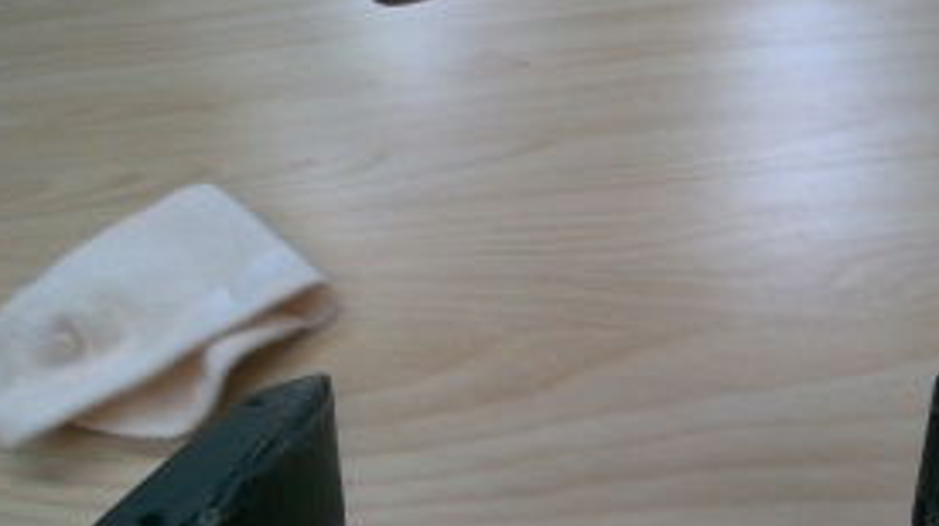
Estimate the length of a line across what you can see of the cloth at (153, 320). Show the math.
Real size: about 9.5 cm
Opposite edges: (5, 442), (264, 230)
Size in the image = sqrt((264 - 5)^2 + (442 - 230)^2) = 335 px
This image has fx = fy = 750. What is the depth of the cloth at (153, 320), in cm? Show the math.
Distance from the camera = focal length * real size / size in the image = 750 * 9.5 / 335 = 21.3 cm
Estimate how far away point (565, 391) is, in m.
0.199
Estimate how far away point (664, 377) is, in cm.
19.6
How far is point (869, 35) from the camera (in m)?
0.285
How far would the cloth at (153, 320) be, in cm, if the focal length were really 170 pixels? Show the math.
Distance from the camera = focal length * real size / size in the image = 170 * 9.5 / 335 = 4.8 cm
